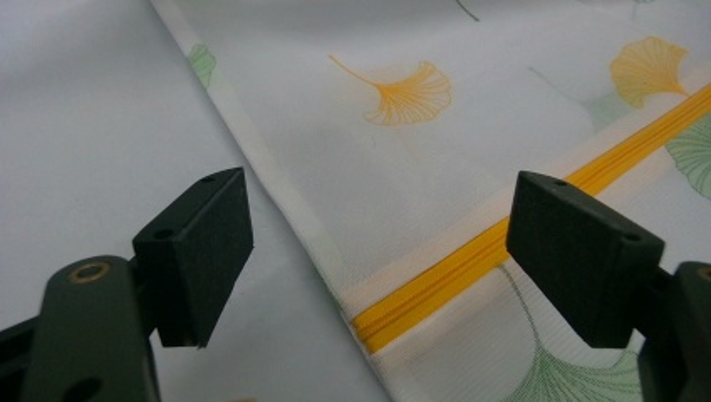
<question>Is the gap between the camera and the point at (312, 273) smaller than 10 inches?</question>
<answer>yes</answer>
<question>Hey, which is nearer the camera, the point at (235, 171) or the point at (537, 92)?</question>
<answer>the point at (235, 171)</answer>
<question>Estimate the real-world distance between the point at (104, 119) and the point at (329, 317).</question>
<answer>about 5 inches</answer>
